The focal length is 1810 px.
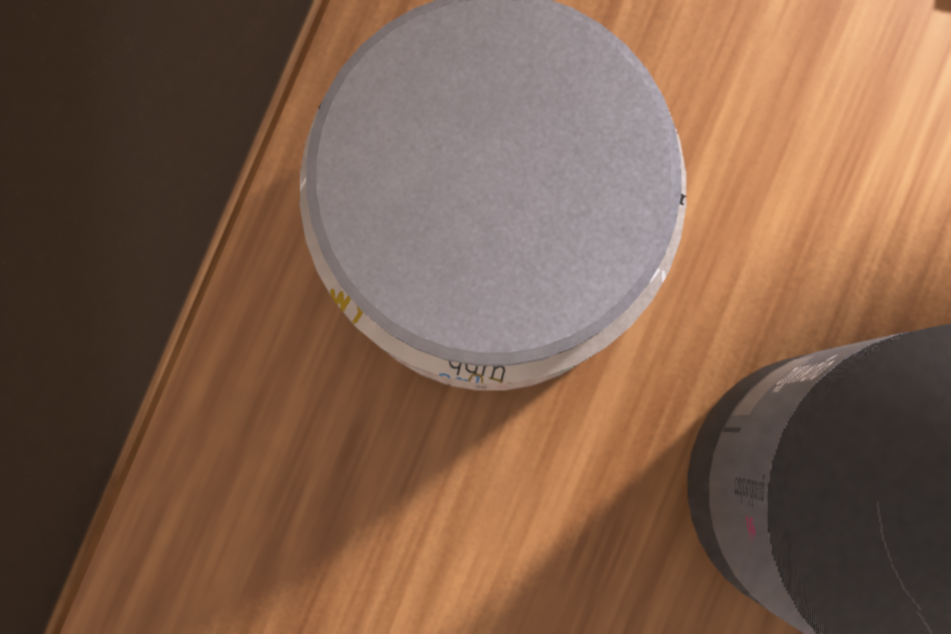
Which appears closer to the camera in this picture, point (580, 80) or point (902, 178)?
point (580, 80)

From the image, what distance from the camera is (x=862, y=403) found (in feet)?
0.879

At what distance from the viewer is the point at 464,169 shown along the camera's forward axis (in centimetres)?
32.0

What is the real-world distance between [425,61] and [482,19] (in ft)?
0.042

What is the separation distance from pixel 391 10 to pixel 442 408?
9.3 centimetres

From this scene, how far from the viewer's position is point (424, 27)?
322mm

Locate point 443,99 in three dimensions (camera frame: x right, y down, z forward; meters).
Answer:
(-0.006, -0.039, 0.321)

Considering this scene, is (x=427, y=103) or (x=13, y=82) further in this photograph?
(x=13, y=82)

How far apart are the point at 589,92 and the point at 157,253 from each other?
90.3cm

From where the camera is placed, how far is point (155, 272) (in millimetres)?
1213

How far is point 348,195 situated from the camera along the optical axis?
0.320 meters

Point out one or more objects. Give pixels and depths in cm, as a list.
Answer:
- jar (492, 190): 32.0 cm

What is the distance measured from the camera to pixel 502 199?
0.320 m

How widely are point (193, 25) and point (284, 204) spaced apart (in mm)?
650

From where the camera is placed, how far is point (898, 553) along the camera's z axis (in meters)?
0.248

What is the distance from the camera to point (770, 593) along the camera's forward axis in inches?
12.78

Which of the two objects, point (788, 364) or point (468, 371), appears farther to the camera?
point (788, 364)

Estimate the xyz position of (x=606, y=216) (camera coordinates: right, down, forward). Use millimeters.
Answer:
(23, -18, 319)
